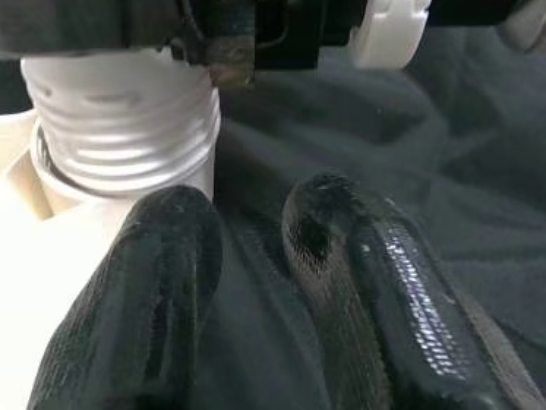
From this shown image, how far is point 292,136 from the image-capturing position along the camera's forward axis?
0.229m

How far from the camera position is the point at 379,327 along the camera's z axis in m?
0.064

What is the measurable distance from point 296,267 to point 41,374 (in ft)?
0.154

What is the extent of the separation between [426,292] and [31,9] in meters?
0.067

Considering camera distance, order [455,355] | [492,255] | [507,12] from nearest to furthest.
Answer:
[455,355] < [507,12] < [492,255]

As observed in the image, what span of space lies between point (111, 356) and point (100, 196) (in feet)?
0.300

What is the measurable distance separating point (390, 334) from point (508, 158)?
187 millimetres

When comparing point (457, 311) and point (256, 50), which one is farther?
point (256, 50)

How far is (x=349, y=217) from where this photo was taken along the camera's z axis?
80 mm

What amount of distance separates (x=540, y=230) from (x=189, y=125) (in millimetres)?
134

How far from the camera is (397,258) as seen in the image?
7.1cm

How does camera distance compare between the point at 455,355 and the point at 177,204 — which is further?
the point at 177,204

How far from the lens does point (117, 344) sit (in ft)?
0.202

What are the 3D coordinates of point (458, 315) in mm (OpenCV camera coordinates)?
(19, 12, 67)

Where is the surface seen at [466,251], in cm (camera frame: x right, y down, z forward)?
(6.2, 1.5, 20.5)

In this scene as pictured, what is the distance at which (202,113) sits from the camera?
14.2 centimetres

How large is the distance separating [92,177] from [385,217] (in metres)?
0.082

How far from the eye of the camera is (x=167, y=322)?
65 mm

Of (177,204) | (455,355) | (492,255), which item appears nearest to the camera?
(455,355)

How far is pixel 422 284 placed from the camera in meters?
0.068

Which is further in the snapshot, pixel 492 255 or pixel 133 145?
pixel 492 255

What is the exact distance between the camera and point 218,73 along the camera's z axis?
0.111 meters

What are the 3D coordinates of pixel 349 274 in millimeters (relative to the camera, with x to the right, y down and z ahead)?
(9, 8, 72)
